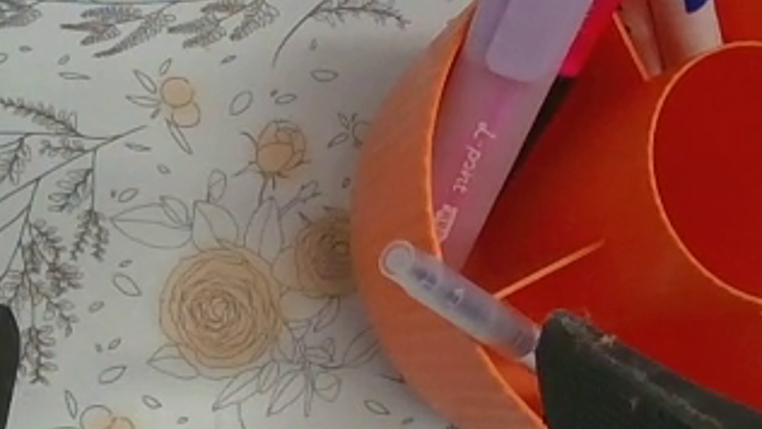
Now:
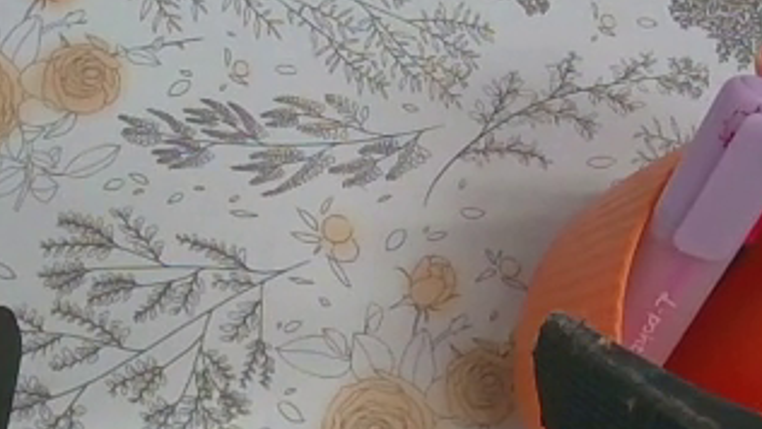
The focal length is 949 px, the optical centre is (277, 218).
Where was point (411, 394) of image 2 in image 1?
[256, 264]
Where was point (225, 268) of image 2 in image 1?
[54, 134]
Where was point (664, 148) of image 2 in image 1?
hidden
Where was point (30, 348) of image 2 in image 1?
out of view
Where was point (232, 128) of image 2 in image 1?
out of view
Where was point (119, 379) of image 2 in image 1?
out of view
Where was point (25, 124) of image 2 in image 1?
out of view
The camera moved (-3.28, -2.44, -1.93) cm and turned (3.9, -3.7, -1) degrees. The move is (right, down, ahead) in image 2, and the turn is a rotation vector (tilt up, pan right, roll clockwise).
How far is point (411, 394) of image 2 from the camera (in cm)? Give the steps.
Same point in image 1: (256, 264)
Lens distortion: small
With the camera's turn undone = (256, 264) rotated by (-3.9, 3.7, 1) degrees = (316, 329)
Shift in x = 316 − 411 = -95 px
Pixels from centre = 316 − 277 = 39 px
Depth = (focal length × move right − pixels from centre × move ahead) / shift = (949 × (-3.28) − 39 × (-1.93)) / (-95) = (-3112.72 − (-75.27)) / (-95) = -3037.45 / (-95) = 32.0 cm
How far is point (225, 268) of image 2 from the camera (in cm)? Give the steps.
Same point in image 1: (54, 134)
Lens distortion: small
With the camera's turn undone = (54, 134) rotated by (-3.9, 3.7, 1) degrees = (119, 196)
Shift in x = 119 − 225 = -106 px
Pixels from centre = 119 − 277 = -158 px
Depth = (focal length × move right − pixels from centre × move ahead) / shift = (949 × (-3.28) − (-158) × (-1.93)) / (-106) = (-3112.72 − 304.94) / (-106) = -3417.66 / (-106) = 32.2 cm
